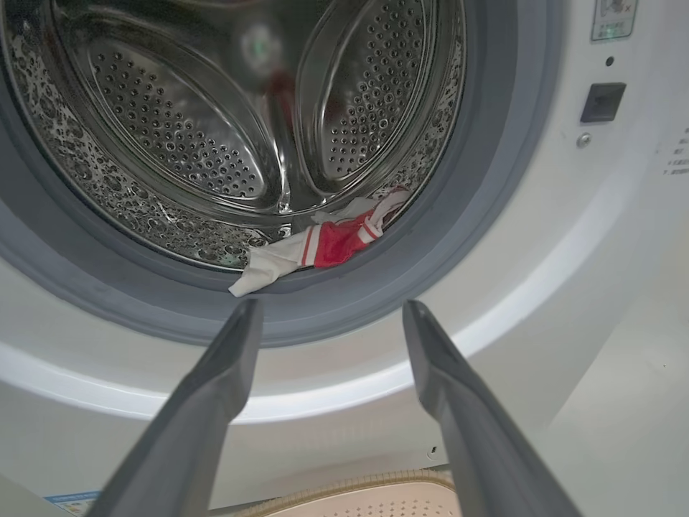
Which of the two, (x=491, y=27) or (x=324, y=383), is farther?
(x=324, y=383)

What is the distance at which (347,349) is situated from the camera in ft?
0.94

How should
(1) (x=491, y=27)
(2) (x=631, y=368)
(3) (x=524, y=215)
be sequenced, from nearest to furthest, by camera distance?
(1) (x=491, y=27), (3) (x=524, y=215), (2) (x=631, y=368)

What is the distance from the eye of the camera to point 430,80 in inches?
18.77

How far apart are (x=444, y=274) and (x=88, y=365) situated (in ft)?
0.89

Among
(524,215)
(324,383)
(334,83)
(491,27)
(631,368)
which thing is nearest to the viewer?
(491,27)

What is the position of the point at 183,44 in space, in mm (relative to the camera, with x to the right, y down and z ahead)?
(-191, -253, 418)

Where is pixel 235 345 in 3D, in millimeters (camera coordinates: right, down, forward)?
(-27, 22, 84)

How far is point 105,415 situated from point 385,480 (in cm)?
25.3

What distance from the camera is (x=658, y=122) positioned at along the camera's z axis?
0.646 feet

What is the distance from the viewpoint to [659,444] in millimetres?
476

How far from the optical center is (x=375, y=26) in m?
0.45

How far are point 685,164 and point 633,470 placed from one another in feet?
1.51

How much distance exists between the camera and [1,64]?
18.9cm

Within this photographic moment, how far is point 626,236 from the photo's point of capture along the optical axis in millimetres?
239

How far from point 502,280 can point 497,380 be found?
11.3 cm

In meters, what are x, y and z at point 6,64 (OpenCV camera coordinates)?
(-0.198, -0.114, 0.196)

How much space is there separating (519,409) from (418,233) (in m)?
0.26

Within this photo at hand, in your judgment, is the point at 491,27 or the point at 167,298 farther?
the point at 167,298

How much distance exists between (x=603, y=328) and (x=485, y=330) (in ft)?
0.39

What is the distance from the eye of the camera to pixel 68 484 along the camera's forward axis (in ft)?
1.00

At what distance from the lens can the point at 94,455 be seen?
28.3cm

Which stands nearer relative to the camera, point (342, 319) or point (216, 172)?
point (342, 319)
